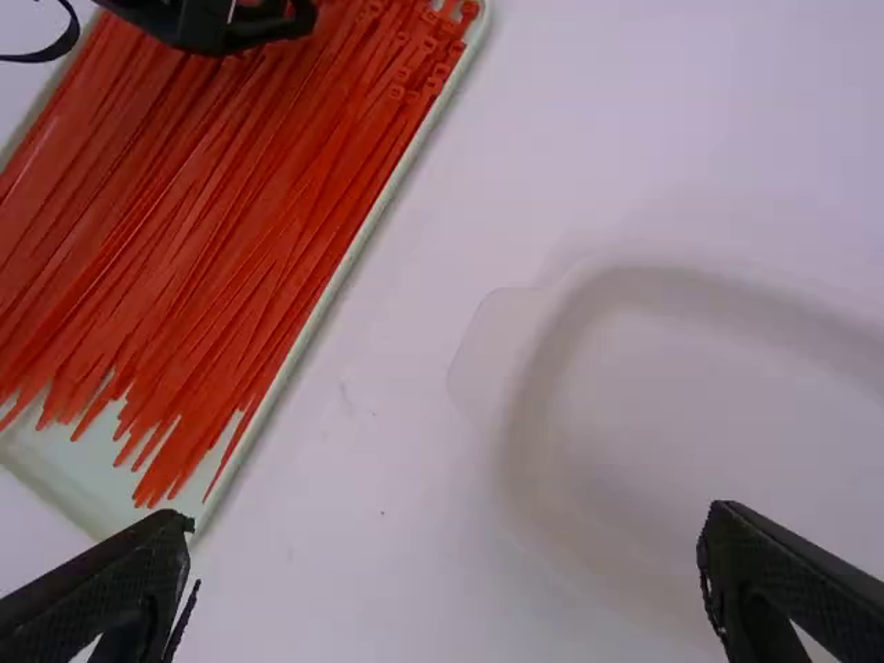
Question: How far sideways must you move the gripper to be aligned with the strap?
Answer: left 264 millimetres

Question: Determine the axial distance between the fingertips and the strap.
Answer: roughly 352 millimetres

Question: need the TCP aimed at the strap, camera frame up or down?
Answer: up

